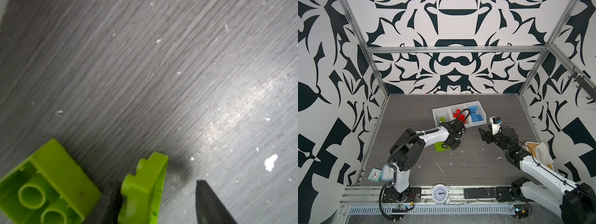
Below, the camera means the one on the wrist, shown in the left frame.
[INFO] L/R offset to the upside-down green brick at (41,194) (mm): 58 to the left
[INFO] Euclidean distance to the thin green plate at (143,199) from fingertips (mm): 26
